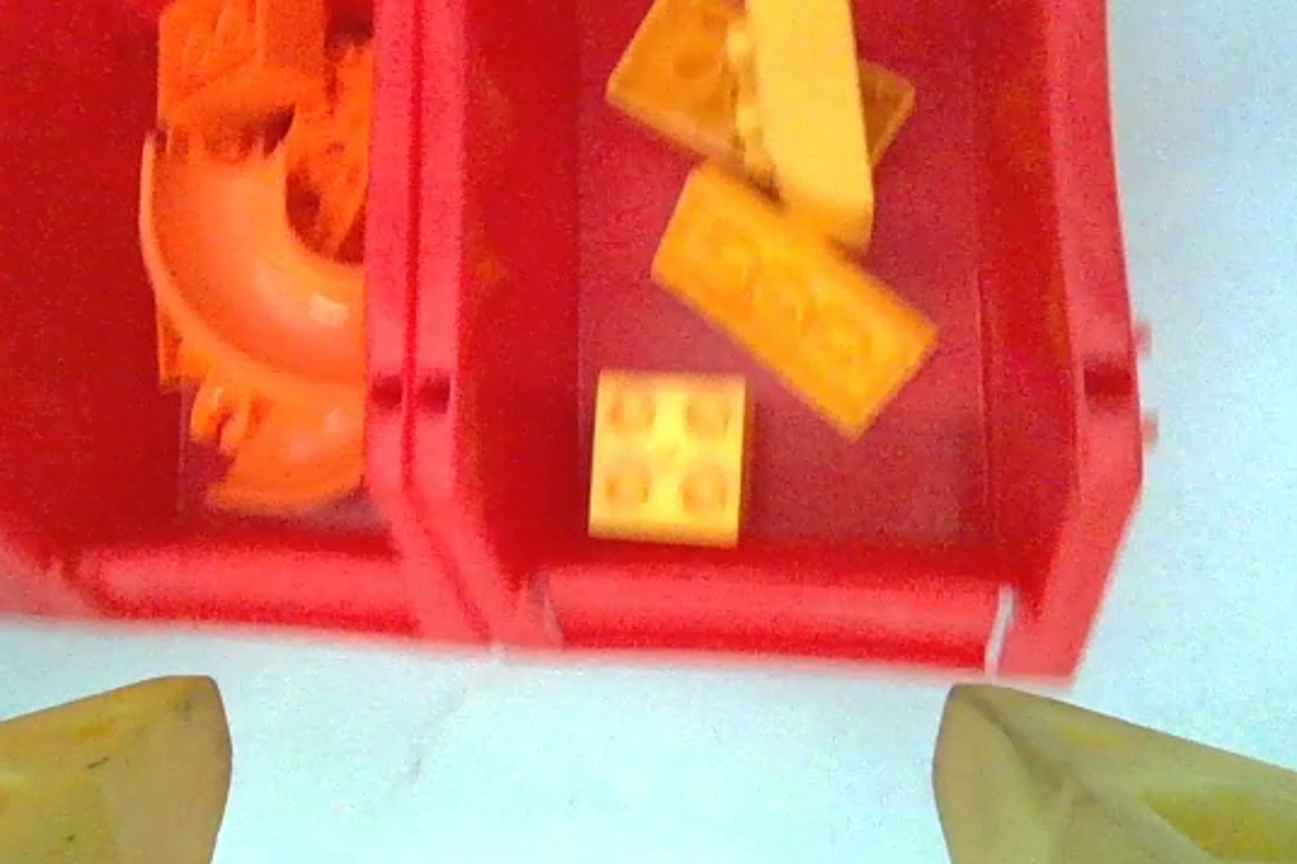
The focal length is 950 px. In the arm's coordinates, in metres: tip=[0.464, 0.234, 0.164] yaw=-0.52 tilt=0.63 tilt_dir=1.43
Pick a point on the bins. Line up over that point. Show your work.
Bins: at (770, 618)
Going straight down, the gripper lands at: (715, 608)
Offset right in the picture: about 0.011 m
Offset up in the picture: about -0.002 m
Picture right, in the arm's axes = (cos(yaw), sin(yaw)) = (cos(-0.52), sin(-0.52)) = (0.868, -0.497)
Picture up, in the arm's axes = (-sin(yaw), cos(yaw)) = (0.497, 0.868)
Move = offset right * picture right + offset up * picture up = 0.011 * (0.868, -0.497) + (-0.002) * (0.497, 0.868) = (0.009, -0.007) m
Goal = tip + move = (0.464, 0.234) + (0.009, -0.007) = (0.473, 0.227) m
Length of the move = sqrt(0.009^2 + (-0.007)^2) = 0.011 m
Lined up already (within 0.02 m)? 0.011 < 0.02, so yes
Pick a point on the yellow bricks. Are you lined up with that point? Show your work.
Yellow bricks: at (782, 291)
Going straight down, the gripper lands at: (715, 608)
Offset right in the picture: about 0.014 m
Offset up in the picture: about 0.068 m
Picture right, in the arm's axes = (cos(yaw), sin(yaw)) = (cos(-0.52), sin(-0.52)) = (0.868, -0.497)
Picture up, in the arm's axes = (-sin(yaw), cos(yaw)) = (0.497, 0.868)
Move = offset right * picture right + offset up * picture up = 0.014 * (0.868, -0.497) + 0.068 * (0.497, 0.868) = (0.046, 0.052) m
Goal = tip + move = (0.464, 0.234) + (0.046, 0.052) = (0.510, 0.286) m
Length of the move = sqrt(0.046^2 + 0.052^2) = 0.069 m
Lined up (within 0.02 m)? 0.069 >= 0.02, so no
